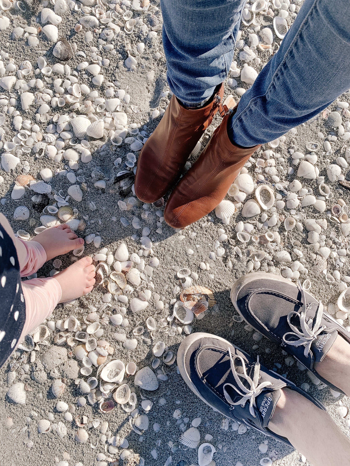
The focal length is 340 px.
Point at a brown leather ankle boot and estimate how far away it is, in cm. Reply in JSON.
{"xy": [171, 147], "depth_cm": 54.6}
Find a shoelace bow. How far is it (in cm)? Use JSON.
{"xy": [304, 326], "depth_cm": 58.2}
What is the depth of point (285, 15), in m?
0.679
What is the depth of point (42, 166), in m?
0.638
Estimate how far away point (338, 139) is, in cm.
66.8
